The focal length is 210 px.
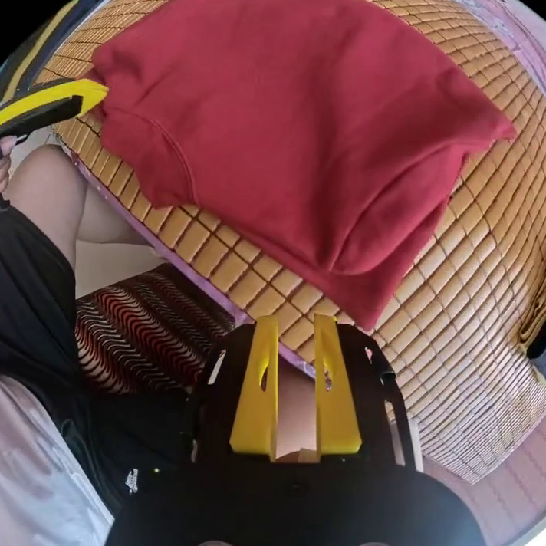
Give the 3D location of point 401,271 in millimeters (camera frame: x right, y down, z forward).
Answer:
(141, -7, 213)

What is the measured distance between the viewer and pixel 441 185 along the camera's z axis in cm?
19.7

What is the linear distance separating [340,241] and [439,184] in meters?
0.144

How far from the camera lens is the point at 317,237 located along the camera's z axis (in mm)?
218

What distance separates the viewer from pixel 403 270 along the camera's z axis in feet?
0.699

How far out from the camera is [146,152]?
0.225m

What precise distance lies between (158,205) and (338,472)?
0.286 meters

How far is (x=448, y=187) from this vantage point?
7.88 inches

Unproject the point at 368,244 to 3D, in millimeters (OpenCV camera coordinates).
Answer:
(96, -32, 207)

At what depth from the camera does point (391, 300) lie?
0.789 ft

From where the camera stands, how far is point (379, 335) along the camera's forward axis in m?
0.244

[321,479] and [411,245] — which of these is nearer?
[321,479]

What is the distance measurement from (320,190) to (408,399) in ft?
1.063

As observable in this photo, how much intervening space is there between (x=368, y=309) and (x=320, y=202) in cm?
12.8

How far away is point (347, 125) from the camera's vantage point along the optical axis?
0.193 m

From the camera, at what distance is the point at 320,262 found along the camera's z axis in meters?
0.221

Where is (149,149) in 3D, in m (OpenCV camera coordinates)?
(-0.150, -0.154, 0.224)

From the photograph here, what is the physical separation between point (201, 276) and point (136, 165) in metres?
0.169
